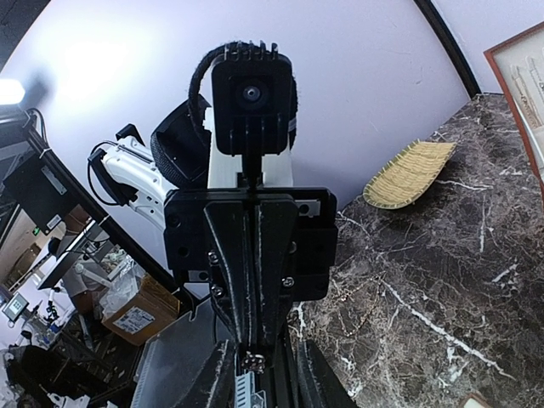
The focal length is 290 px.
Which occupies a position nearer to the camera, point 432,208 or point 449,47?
point 432,208

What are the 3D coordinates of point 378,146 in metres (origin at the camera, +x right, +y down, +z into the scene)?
(0.291, -0.147, 0.691)

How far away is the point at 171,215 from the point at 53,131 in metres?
0.71

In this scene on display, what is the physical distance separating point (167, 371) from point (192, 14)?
0.85 m

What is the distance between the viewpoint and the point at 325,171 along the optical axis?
703 millimetres

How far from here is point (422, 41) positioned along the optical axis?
601mm

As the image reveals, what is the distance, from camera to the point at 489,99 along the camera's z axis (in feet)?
1.76

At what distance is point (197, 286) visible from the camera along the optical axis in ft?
2.62

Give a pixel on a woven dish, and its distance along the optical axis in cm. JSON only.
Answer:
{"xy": [409, 174], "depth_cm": 55.9}

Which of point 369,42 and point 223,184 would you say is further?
point 369,42

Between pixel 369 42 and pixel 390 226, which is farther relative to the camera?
pixel 369 42

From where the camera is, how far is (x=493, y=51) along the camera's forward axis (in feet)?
0.77

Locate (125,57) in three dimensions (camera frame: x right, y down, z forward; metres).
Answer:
(-0.327, -0.347, 0.574)

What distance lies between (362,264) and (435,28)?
0.64 meters

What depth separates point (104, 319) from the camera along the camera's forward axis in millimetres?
766

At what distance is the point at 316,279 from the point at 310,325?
32.7 centimetres

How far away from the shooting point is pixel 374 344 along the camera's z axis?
339mm

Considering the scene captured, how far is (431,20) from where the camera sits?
570 mm
